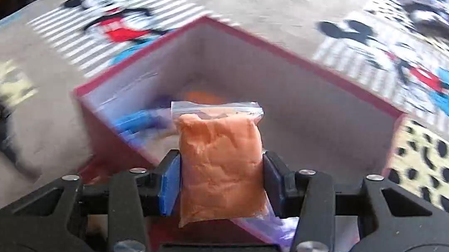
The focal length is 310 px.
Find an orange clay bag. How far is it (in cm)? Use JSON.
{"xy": [219, 163], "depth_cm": 13.1}
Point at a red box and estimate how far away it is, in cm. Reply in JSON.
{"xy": [135, 76], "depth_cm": 34.1}
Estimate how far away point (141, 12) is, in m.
0.59
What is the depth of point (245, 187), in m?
0.13
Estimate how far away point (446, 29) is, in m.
0.68
